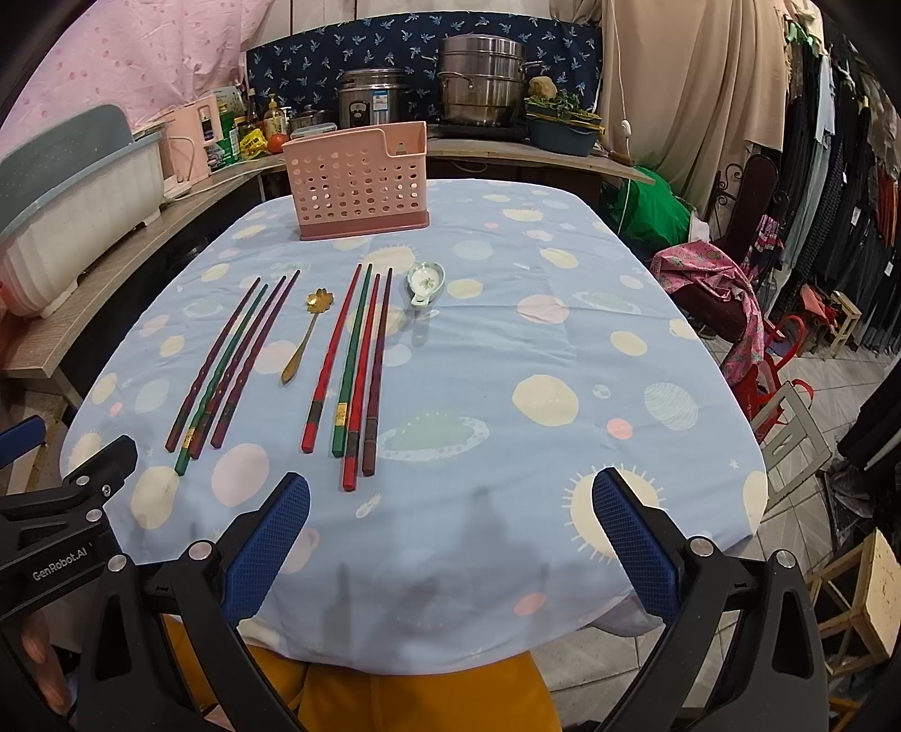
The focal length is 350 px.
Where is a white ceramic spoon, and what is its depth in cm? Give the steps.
Position in the image: (427, 283)
Endpoints: (406, 287), (443, 283)
Apparent size = √((443 − 406)² + (287 − 283)²) = 37 px
Real size ≈ 3.7 cm
Distance = focal length × real size ÷ apparent size = 350 × 3.7 ÷ 37 = 35.0 cm
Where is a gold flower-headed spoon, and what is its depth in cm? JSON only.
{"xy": [307, 333], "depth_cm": 29.3}
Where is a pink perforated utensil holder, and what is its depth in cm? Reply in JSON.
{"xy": [358, 181], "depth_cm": 38.1}
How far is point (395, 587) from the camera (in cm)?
15.6
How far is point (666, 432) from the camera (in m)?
0.219
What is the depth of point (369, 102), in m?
0.835
